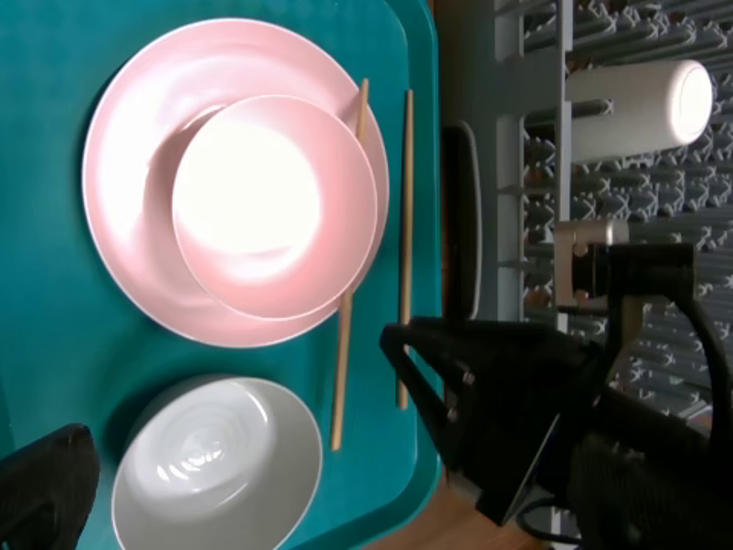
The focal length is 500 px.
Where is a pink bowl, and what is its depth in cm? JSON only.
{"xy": [275, 211], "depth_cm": 31.1}
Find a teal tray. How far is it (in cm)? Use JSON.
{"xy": [6, 61], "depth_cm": 23.7}
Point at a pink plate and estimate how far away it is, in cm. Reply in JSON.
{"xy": [220, 61], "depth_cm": 28.0}
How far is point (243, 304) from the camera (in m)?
0.273
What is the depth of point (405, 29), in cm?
35.0
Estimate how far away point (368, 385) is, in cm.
37.5
